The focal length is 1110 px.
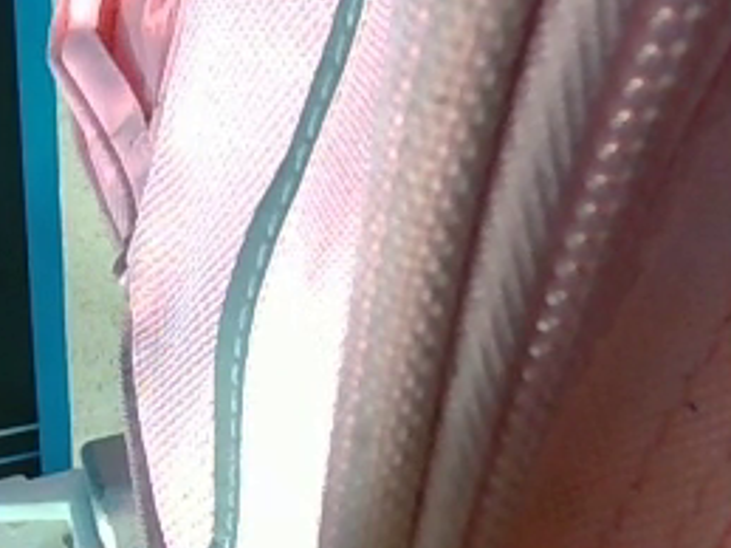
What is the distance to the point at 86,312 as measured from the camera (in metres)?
0.58

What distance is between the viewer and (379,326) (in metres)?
0.07

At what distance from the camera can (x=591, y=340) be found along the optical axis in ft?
0.23

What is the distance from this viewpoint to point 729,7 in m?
0.06

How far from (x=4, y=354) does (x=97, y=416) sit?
0.12 meters

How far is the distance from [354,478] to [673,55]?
33 mm

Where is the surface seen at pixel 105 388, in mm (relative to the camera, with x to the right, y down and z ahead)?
(-135, 59, 569)

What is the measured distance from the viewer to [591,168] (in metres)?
0.06

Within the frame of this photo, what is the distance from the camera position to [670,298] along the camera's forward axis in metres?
0.07

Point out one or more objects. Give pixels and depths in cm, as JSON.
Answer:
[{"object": "zip", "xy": [627, 125], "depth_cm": 6.3}]

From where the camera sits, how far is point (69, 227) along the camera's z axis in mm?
579

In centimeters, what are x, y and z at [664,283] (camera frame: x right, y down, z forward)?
(1.9, 0.1, 6.9)

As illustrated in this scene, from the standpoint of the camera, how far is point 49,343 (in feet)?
2.14

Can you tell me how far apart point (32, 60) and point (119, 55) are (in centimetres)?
31.4
